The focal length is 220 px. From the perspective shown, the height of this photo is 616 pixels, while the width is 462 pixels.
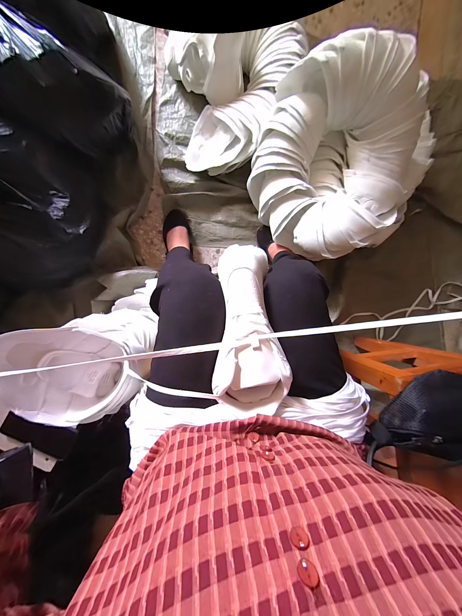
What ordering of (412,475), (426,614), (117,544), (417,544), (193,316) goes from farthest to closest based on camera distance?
(412,475) → (193,316) → (117,544) → (417,544) → (426,614)

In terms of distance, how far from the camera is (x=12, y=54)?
470mm

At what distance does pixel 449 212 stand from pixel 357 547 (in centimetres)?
128.7

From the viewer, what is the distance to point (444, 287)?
90.5 centimetres

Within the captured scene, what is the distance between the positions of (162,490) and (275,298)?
269 mm

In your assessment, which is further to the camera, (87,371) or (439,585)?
(87,371)

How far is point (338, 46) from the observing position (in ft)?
1.67

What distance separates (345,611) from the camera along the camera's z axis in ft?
0.41

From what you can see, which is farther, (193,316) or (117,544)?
(193,316)

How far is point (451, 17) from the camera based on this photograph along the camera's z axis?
0.83 metres

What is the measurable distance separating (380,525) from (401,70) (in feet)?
2.69

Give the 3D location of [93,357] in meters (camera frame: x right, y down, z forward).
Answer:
(-0.293, 0.105, 0.477)

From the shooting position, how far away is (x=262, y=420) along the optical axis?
296 millimetres

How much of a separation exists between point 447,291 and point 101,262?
1311 mm

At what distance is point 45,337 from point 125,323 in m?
0.16

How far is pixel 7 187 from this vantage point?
503 millimetres

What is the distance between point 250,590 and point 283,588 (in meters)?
0.02

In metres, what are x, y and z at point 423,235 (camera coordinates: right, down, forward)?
(0.730, -0.276, 0.849)

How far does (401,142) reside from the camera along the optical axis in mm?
580

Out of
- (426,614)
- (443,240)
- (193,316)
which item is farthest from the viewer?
(443,240)

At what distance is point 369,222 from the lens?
590 millimetres

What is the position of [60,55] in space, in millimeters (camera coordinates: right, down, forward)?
(-376, -558, 496)

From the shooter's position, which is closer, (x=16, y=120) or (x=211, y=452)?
(x=211, y=452)
